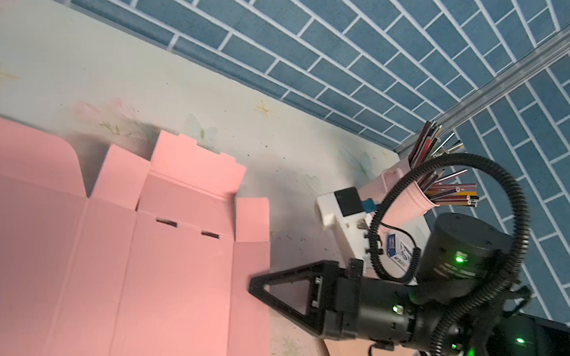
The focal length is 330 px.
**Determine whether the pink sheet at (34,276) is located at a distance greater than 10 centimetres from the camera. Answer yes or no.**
yes

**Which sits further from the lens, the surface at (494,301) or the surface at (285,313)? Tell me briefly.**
Farther: the surface at (285,313)

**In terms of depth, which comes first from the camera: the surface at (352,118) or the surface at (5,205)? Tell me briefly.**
Looks like the surface at (5,205).

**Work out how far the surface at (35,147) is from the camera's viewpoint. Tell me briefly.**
Its depth is about 28.0 centimetres.

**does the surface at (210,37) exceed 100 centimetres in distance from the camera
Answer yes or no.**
no

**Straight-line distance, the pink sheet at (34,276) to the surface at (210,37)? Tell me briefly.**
Looks like 38.4 centimetres.

